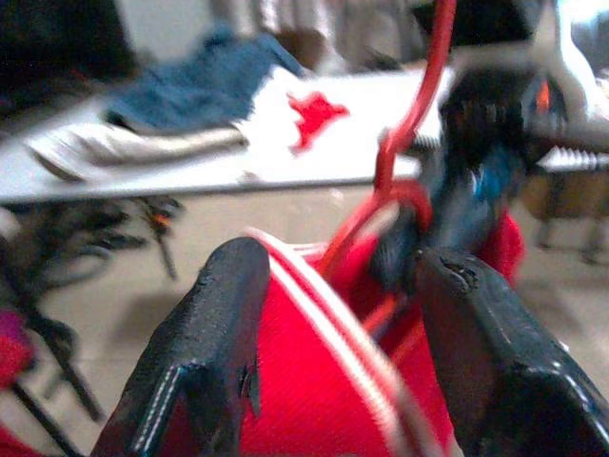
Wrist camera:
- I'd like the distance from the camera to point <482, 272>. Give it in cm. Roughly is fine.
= 8
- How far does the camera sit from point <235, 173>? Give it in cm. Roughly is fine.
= 65
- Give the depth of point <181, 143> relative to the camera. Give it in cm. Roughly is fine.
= 67
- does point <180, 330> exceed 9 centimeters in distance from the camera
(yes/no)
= No.
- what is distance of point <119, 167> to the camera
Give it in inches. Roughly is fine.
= 26
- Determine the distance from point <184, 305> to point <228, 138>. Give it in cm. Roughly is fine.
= 65
